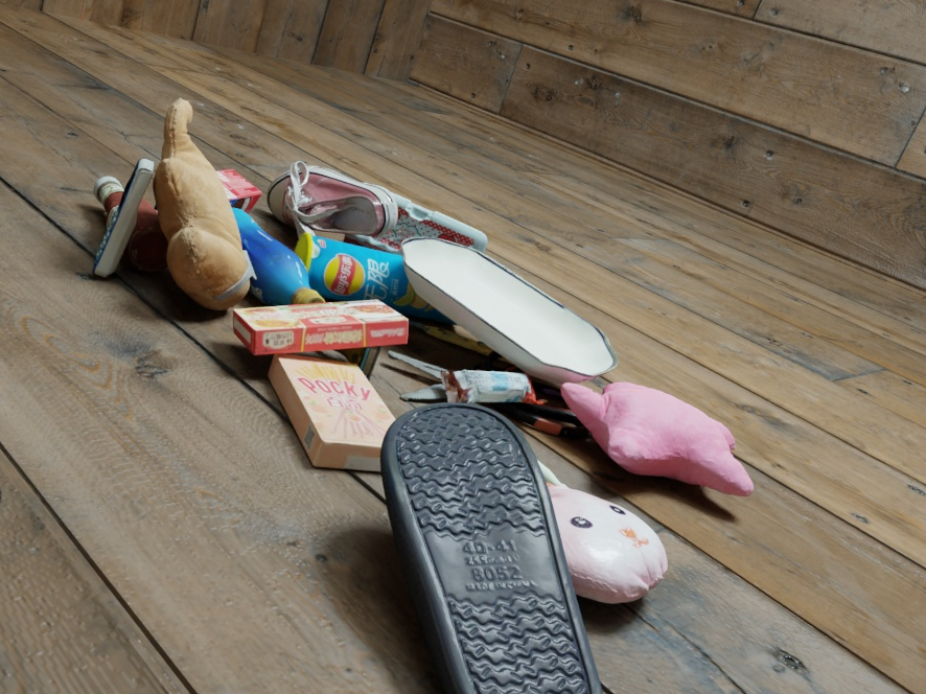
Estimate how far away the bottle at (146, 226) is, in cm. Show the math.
Edge pixels: (116, 177), (146, 272)
Real size across the line of sight ≈ 11.4 cm
Apparent size = √((146 − 116)² + (272 − 177)²) = 100 px
Focal length ≈ 960 px
Depth = focal length × real size ÷ apparent size = 960 × 11.4 ÷ 100 = 109.4 cm
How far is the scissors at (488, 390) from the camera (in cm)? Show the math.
Edge pixels: (404, 393), (587, 437)
Real size across the line of sight ≈ 19.2 cm
Apparent size = √((587 − 404)² + (437 − 393)²) = 188 px
Depth = focal length × real size ÷ apparent size = 960 × 19.2 ÷ 188 = 98.0 cm
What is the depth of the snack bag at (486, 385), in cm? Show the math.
Edge pixels: (443, 385), (533, 389)
Real size across the line of sight ≈ 8.8 cm
Apparent size = √((533 − 443)² + (389 − 385)²) = 90 px
Depth = focal length × real size ÷ apparent size = 960 × 8.8 ÷ 90 = 93.9 cm
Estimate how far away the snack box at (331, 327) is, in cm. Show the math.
Edge pixels: (234, 332), (408, 322)
Real size across the line of sight ≈ 16.5 cm
Apparent size = √((408 − 234)² + (332 − 322)²) = 174 px
Depth = focal length × real size ÷ apparent size = 960 × 16.5 ÷ 174 = 91.0 cm
